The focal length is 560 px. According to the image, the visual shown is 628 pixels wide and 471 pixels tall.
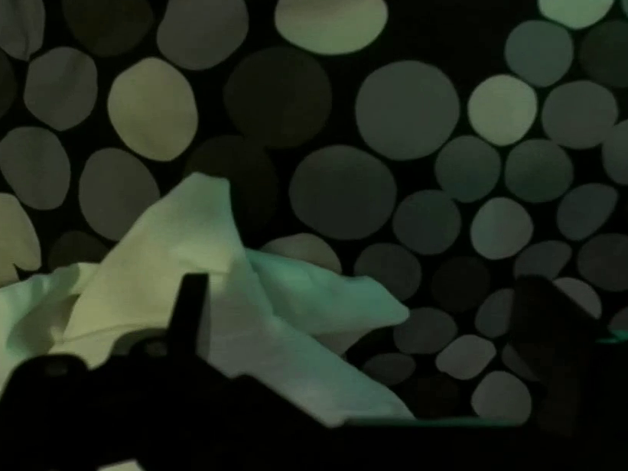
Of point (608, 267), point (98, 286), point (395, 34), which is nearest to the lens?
point (98, 286)

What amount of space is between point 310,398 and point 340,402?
0.02 m

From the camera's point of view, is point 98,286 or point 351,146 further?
point 351,146

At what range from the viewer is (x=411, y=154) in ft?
0.81

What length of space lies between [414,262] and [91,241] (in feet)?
0.50

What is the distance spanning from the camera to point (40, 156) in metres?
0.26

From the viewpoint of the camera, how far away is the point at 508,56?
0.25m

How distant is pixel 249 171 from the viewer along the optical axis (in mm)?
246

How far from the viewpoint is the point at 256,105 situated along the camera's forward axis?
24.2cm

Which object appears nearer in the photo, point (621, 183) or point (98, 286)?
point (98, 286)

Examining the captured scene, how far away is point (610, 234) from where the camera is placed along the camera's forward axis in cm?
26.6

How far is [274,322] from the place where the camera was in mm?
210

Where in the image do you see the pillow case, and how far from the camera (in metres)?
[170, 245], 0.204 metres

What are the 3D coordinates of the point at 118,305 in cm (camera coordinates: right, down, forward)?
(-7.4, 2.7, 20.7)

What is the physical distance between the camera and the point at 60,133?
0.25m

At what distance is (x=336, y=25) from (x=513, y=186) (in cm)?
10.4

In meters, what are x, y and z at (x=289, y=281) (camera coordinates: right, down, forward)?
(-0.011, 0.020, 0.238)

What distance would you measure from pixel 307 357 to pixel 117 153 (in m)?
0.13
